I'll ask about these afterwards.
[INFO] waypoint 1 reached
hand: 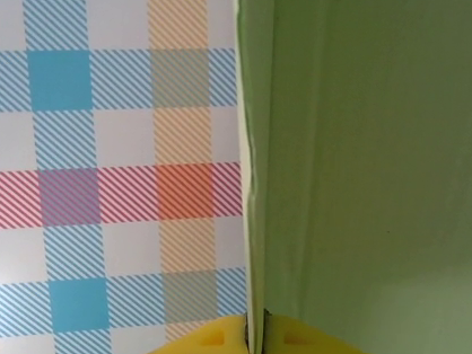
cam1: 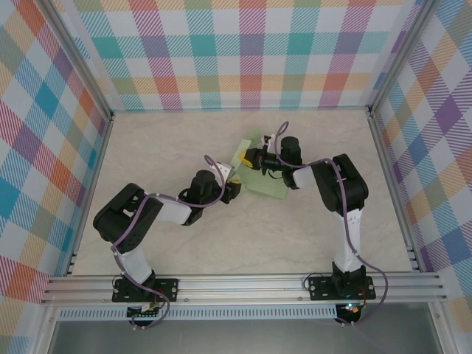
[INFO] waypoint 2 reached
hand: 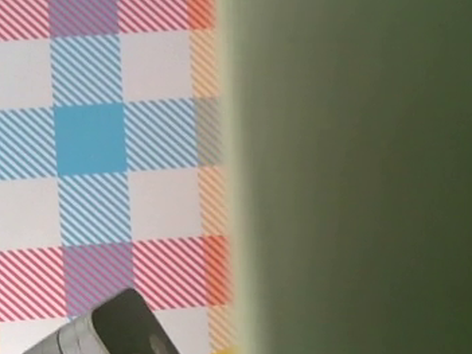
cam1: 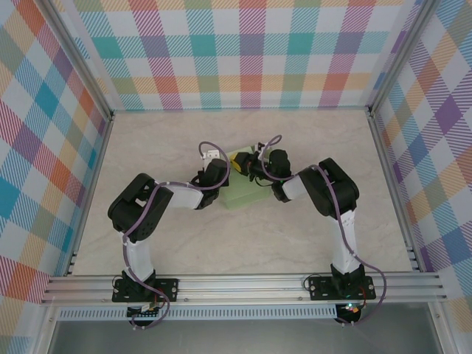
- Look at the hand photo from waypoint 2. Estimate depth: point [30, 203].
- 66.9 cm
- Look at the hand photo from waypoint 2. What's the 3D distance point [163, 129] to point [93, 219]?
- 14.2 cm
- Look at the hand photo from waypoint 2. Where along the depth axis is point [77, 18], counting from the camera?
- 67.1 cm
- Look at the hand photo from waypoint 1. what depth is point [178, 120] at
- 68.0 cm
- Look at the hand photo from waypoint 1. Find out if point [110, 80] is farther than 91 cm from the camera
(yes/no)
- no
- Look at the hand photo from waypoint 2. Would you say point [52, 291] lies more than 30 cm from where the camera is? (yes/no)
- yes
